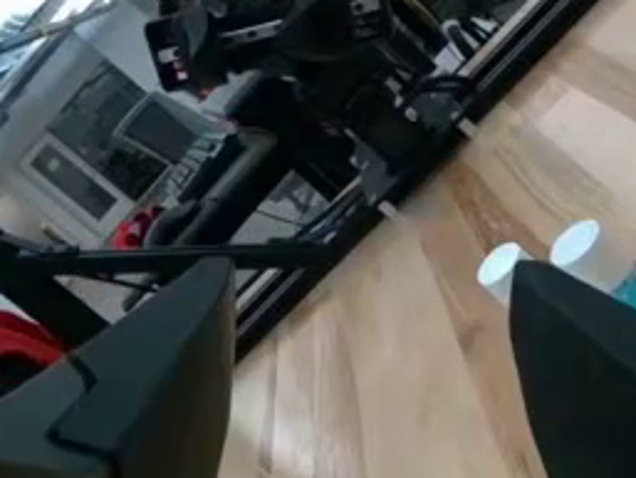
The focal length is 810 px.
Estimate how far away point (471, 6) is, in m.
4.355
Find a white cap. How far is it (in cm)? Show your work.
Pixel: (590, 258)
Edge pixels: (564, 234), (620, 283)
Size in the image = √((620 − 564)² + (283 − 234)²) = 74 px
True size ≈ 2.6 cm
Depth = focal length × true size ÷ size in the image = 810 × 2.6 ÷ 74 = 28.5 cm
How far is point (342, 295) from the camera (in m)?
0.720
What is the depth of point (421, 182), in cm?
76.2
